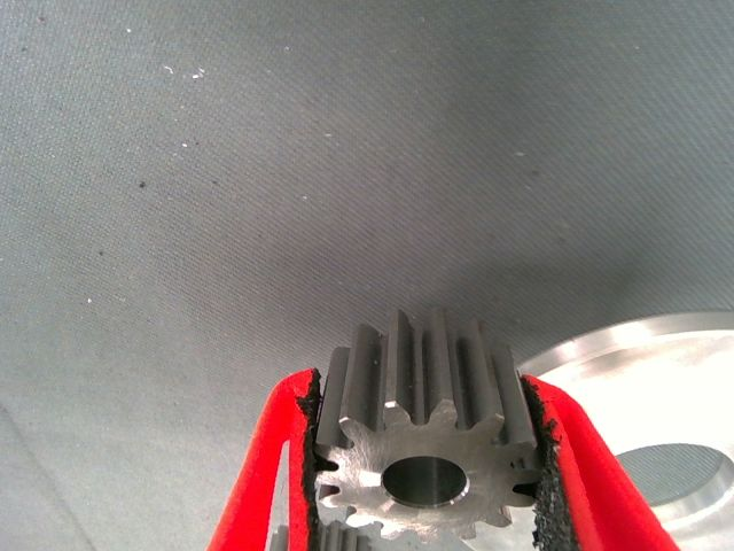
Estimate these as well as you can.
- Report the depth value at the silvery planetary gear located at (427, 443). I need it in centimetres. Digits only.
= 7.5
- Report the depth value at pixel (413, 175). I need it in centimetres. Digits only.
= 9.8
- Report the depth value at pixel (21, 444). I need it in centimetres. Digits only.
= 15.7
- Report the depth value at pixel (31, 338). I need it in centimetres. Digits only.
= 12.9
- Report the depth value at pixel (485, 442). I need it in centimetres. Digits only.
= 7.4
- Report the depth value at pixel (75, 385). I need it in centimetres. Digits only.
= 13.9
